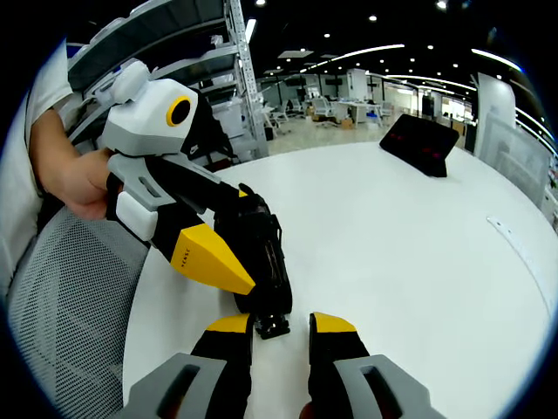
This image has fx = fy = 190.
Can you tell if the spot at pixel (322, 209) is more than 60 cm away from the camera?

no

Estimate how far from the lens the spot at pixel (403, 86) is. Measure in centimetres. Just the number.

331.1

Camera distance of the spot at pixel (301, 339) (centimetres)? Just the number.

12.7

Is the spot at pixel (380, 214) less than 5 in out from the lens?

no

